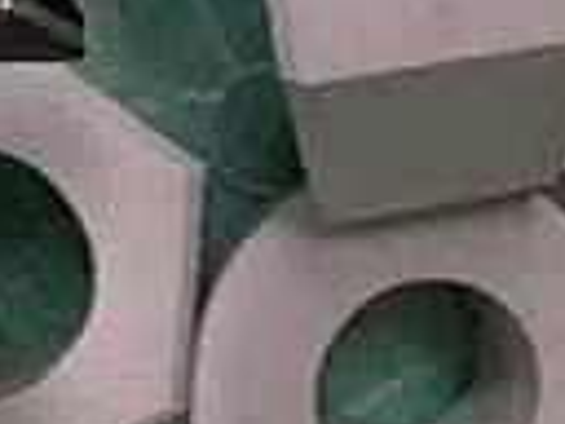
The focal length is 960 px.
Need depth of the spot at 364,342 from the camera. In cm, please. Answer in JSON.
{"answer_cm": 25.9}
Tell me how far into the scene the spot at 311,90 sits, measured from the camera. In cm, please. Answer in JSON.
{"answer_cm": 14.8}
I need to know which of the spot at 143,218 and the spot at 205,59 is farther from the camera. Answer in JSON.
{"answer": "spot at 205,59"}
